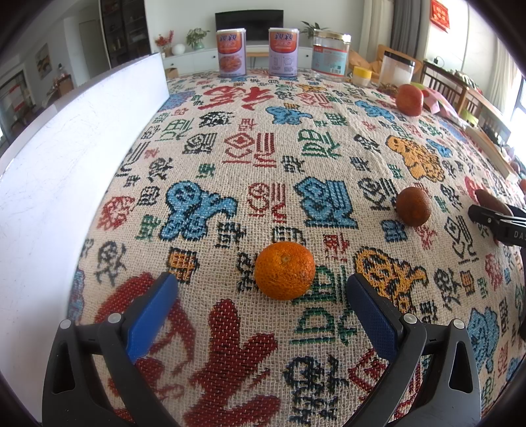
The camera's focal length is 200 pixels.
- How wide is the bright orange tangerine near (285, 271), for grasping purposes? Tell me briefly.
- Something like 1.2 inches.
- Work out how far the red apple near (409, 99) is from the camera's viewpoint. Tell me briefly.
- 10.0 inches.
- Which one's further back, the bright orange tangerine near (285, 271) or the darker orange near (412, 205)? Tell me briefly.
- Farther: the darker orange
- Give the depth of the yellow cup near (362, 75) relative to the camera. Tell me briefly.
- 13.7 inches or so.
